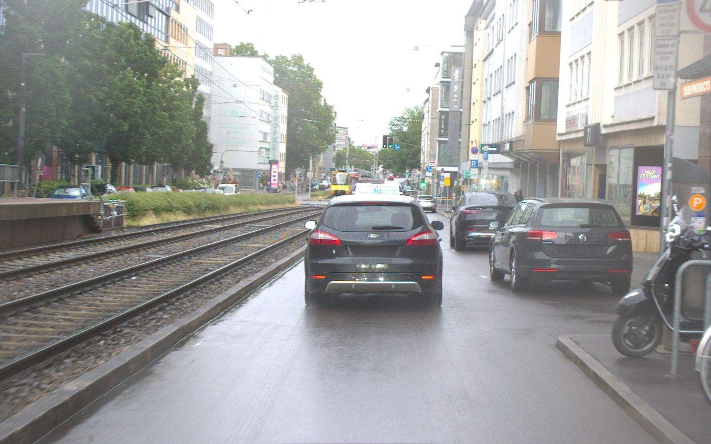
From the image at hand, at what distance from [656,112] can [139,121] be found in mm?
42533

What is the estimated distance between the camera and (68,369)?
11189 mm

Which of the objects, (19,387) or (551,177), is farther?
(551,177)

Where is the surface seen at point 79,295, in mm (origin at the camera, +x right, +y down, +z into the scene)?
(-3857, 1088, 17883)

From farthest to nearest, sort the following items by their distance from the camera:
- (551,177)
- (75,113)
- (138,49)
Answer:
(138,49) → (75,113) → (551,177)

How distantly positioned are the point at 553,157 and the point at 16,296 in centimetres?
3492

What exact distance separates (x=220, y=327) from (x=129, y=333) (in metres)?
1.04

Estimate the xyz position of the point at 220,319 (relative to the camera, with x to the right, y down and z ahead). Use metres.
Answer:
(-1.51, 1.15, 14.48)

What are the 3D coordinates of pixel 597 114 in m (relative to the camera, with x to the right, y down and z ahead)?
(7.65, -3.21, 39.71)

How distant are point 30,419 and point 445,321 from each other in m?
8.15

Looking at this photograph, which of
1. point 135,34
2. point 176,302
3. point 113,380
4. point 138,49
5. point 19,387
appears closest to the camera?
point 113,380

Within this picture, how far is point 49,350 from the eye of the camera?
12395mm

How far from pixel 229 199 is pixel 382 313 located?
162 feet

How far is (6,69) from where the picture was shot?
191ft

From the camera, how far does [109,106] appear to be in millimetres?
67780

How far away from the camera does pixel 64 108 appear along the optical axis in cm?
5900

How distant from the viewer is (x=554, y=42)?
45.3 meters

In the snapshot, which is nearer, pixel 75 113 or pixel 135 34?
pixel 75 113

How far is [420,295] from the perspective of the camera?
15937 millimetres

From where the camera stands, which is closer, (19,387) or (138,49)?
(19,387)

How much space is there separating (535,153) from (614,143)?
668 inches

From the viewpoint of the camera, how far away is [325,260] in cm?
1559

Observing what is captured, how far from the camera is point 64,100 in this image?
5878 cm
